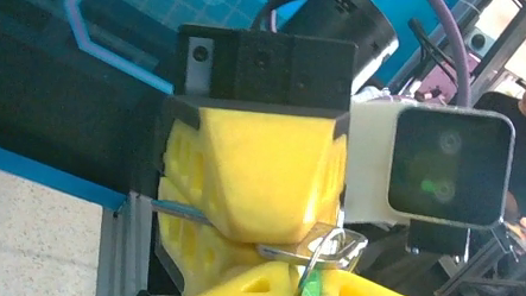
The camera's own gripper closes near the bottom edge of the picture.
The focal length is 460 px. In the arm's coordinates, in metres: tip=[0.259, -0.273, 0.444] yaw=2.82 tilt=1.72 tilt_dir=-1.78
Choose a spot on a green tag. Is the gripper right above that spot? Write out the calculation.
Green tag: at (312, 290)
Going straight down, the gripper lands at: (304, 292)
Offset right in the picture ≈ -0.005 m
Offset up in the picture ≈ -0.013 m
Picture right, in the arm's axes = (cos(yaw), sin(yaw)) = (cos(2.82), sin(2.82)) = (-0.949, 0.316)
Picture up, in the arm's axes = (-sin(yaw), cos(yaw)) = (-0.316, -0.949)
Move = offset right × picture right + offset up × picture up = -0.005 × (-0.949, 0.316) + (-0.013) × (-0.316, -0.949) = (0.009, 0.011) m
New position = tip + move = (0.259, -0.273) + (0.009, 0.011) = (0.268, -0.262) m
Length of the move = √(0.009² + 0.011²) = 0.014 m
Lined up (within 0.02 m)? 0.014 < 0.02, so yes
